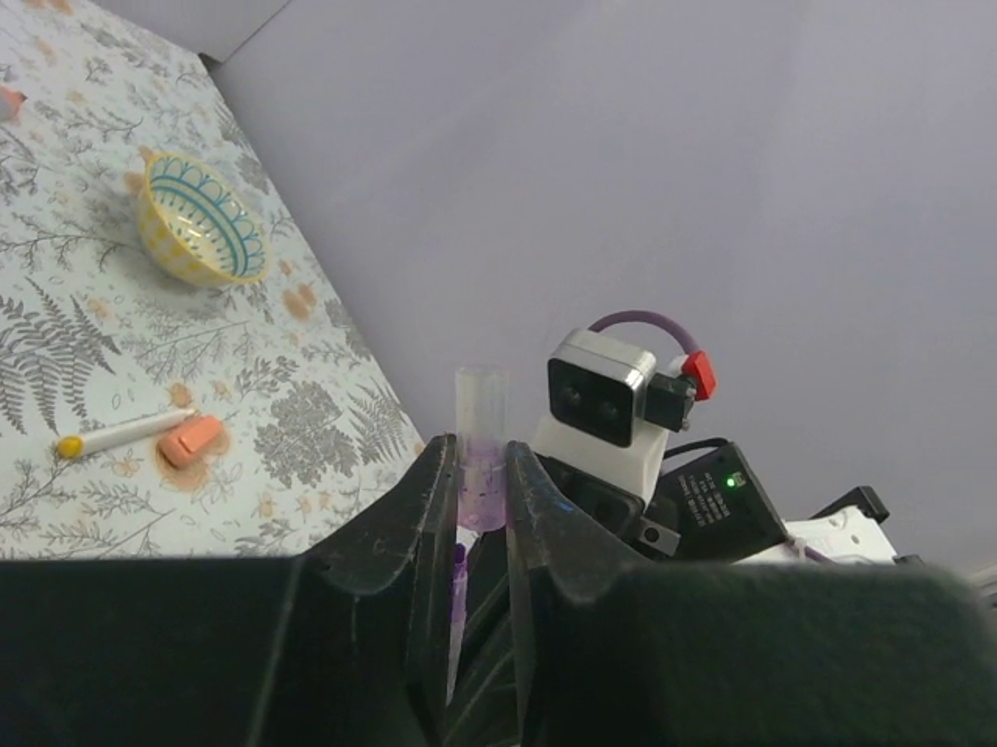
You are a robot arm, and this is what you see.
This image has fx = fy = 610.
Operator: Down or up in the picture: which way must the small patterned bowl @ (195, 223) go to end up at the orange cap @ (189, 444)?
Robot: down
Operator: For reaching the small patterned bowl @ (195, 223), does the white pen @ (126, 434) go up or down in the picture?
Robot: up
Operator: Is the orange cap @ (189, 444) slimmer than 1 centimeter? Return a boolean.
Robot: False
